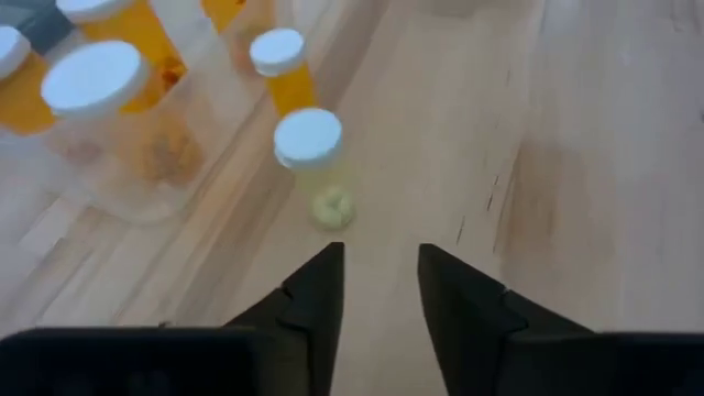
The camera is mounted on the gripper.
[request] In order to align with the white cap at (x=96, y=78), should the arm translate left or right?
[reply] Left.
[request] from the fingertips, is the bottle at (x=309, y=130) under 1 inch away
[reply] No.
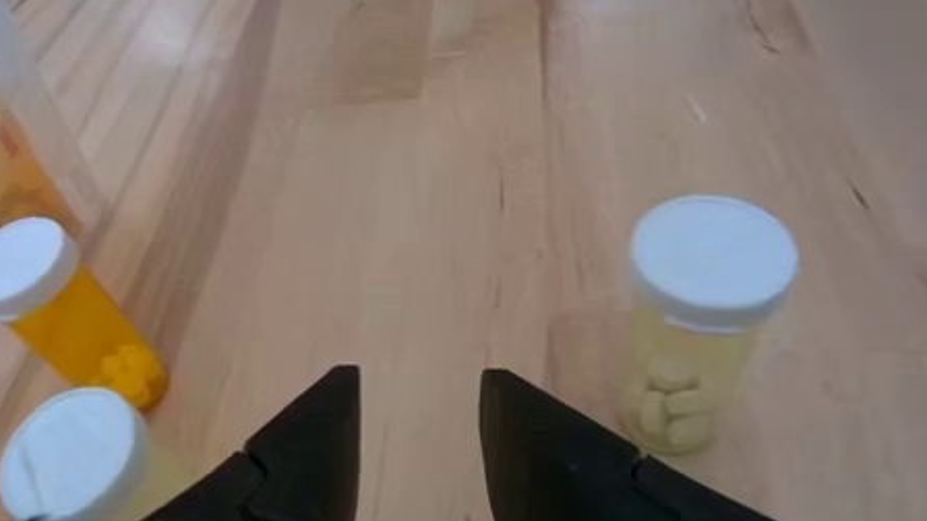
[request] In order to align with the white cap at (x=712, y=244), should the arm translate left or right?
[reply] Right.
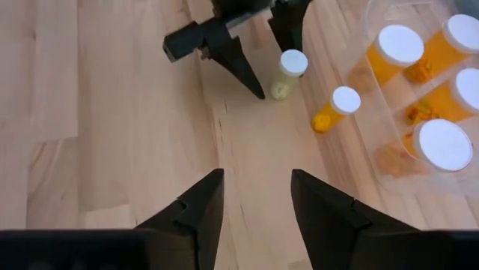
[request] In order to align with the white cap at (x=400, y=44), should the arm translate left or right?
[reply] Right.
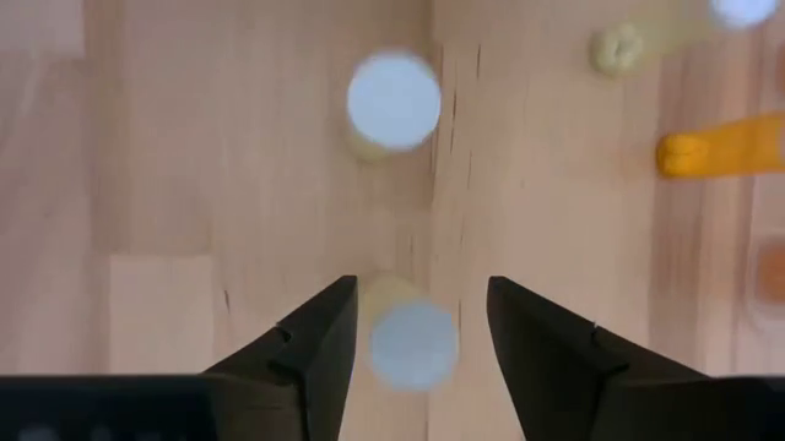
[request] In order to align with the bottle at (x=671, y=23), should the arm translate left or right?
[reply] Right.
